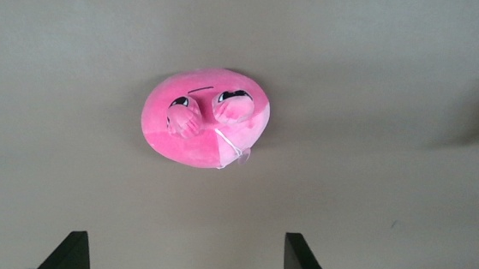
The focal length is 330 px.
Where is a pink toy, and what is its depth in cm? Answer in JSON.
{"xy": [206, 116], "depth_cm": 42.6}
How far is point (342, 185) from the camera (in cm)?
60.8
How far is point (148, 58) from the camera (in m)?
0.551
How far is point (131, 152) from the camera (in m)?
0.588
